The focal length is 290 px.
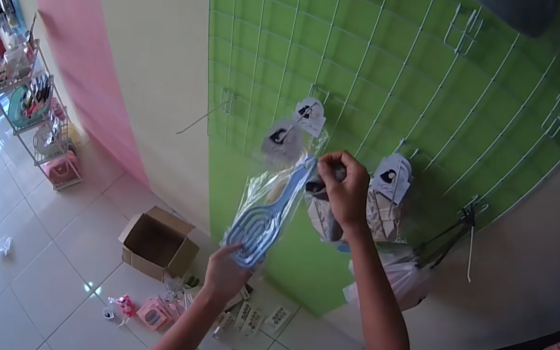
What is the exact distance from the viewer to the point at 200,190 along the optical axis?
1139 millimetres

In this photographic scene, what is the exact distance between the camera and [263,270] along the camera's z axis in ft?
4.14

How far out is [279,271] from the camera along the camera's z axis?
4.048 feet

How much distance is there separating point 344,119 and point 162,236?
1058 mm

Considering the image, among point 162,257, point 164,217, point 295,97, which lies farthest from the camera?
point 162,257

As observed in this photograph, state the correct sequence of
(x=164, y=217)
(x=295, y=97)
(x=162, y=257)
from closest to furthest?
(x=295, y=97) < (x=164, y=217) < (x=162, y=257)

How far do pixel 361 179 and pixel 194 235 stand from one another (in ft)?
3.14

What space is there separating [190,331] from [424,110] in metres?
0.48

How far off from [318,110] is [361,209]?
0.649 feet

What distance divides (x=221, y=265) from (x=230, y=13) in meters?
0.44

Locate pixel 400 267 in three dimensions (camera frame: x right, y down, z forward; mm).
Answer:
(257, 186, 538)

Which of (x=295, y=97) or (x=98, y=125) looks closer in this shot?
(x=295, y=97)

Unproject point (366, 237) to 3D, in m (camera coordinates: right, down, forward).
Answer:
(0.119, 0.083, 0.370)

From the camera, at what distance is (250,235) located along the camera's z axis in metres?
0.47

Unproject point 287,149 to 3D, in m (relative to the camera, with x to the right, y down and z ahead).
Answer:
(0.012, -0.038, 0.436)

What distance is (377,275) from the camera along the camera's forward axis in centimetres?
35.0

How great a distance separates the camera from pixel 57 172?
1228mm

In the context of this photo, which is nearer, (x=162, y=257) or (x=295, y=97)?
(x=295, y=97)

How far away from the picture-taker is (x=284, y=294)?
1260 mm

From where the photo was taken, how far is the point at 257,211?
0.47 metres

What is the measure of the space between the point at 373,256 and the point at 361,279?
0.111ft

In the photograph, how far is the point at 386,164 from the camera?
0.47m
